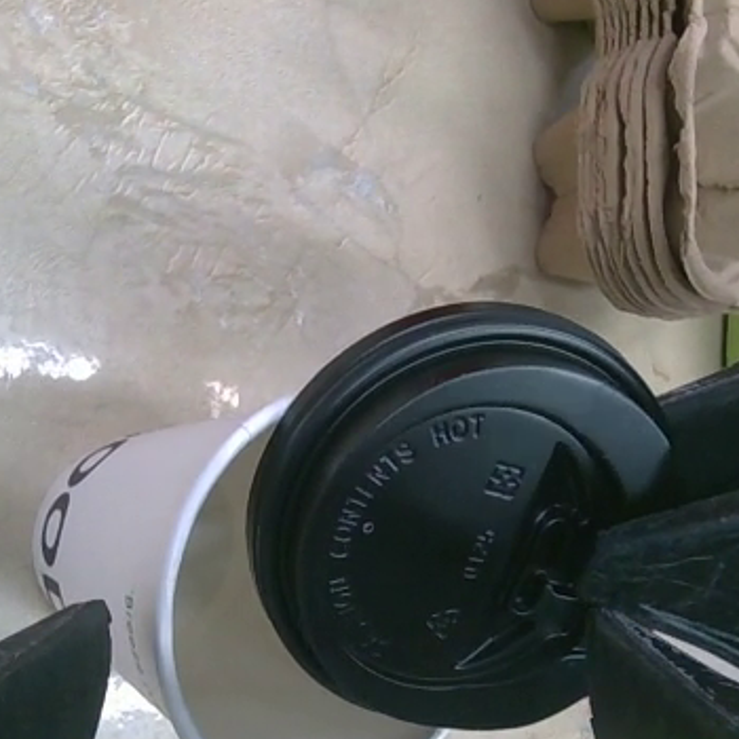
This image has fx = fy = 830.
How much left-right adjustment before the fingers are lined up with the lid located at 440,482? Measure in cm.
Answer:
Close to 1.7 centimetres right.
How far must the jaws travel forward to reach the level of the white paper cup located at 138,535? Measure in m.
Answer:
Roughly 0.017 metres.
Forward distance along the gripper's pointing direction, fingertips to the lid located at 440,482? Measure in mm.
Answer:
Approx. 17 millimetres.
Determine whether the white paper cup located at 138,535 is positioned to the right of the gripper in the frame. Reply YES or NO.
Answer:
NO.
